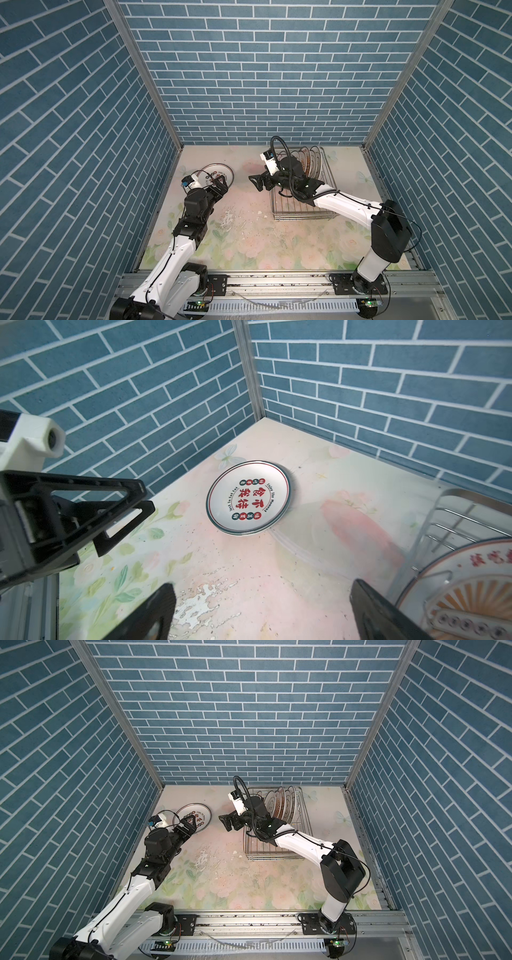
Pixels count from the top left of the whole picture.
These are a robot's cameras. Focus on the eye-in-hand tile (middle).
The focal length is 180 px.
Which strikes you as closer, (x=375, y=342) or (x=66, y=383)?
(x=375, y=342)

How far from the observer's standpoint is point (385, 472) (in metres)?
0.411

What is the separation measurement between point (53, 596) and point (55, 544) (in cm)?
47.4

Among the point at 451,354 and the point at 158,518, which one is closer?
the point at 451,354

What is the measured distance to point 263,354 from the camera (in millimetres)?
547

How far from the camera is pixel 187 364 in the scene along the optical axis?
0.490m

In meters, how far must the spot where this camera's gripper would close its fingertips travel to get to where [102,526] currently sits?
0.123

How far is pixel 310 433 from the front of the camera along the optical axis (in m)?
0.590

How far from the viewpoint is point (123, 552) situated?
1.393ft

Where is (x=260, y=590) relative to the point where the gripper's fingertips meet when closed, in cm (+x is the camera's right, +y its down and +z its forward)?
(0.1, 11.6, 21.7)

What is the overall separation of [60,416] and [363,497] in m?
0.654

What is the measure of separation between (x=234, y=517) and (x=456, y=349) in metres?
0.458

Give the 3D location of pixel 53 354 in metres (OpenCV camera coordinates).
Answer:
(-0.384, -0.233, 0.335)

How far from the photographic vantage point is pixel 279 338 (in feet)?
1.567

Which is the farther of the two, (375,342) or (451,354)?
(375,342)

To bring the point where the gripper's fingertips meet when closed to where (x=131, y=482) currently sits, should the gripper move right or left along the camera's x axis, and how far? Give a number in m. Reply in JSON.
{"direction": "left", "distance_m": 0.101}

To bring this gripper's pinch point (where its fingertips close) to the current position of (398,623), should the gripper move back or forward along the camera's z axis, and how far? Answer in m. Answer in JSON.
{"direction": "back", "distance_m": 0.030}

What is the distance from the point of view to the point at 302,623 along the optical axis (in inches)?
10.70

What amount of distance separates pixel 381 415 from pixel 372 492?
6.54 inches

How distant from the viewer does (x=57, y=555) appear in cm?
10.8

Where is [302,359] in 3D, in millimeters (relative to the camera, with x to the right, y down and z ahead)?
(110, -309, 464)

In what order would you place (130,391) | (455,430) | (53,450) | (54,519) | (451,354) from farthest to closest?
(130,391) → (455,430) → (451,354) → (53,450) → (54,519)

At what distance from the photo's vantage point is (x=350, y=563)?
309 millimetres

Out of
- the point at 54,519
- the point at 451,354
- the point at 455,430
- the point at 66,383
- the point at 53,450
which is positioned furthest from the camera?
the point at 66,383

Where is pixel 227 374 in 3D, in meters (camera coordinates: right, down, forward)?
(-0.106, -0.337, 0.576)

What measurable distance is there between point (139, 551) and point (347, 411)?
595 mm

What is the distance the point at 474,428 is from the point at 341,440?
25.3 centimetres
